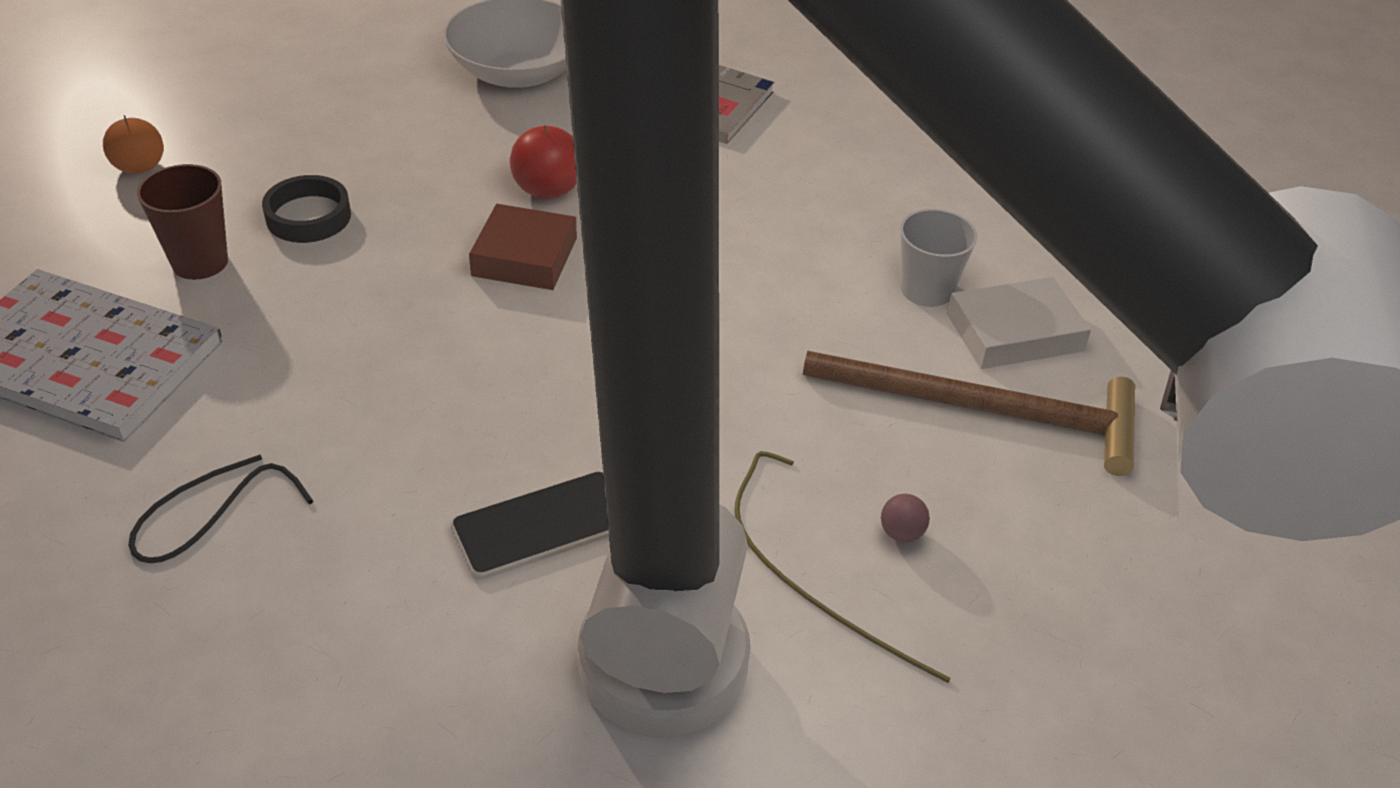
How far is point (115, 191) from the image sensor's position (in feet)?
4.935

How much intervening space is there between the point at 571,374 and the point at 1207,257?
85.1 cm

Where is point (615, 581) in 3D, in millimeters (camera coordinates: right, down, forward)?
(-61, 135, 973)

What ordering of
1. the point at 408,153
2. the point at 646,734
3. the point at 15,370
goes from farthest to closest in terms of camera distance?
the point at 408,153
the point at 15,370
the point at 646,734

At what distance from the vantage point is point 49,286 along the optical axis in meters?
1.357

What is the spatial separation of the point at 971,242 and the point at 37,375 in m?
0.923

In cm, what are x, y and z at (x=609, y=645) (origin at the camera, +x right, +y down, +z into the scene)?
(-6.6, 18.4, 98.8)

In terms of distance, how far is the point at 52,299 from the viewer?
1343 mm

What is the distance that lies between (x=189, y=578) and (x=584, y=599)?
0.332 metres

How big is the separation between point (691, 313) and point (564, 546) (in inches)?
16.98

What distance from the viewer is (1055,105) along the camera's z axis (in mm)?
546

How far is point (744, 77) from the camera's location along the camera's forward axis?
67.02 inches

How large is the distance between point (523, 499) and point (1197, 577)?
597 mm

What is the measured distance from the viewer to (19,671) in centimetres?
106.1

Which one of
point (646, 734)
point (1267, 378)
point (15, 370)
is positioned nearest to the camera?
point (1267, 378)

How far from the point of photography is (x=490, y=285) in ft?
4.650

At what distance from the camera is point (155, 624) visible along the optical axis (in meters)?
1.098

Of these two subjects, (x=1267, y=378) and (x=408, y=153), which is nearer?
(x=1267, y=378)

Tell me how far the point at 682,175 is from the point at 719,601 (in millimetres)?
377

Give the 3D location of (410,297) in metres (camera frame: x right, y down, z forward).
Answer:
(-0.301, -0.100, 1.398)

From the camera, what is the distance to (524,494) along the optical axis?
1203mm

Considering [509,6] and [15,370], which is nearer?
[15,370]

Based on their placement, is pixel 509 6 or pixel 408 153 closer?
pixel 408 153
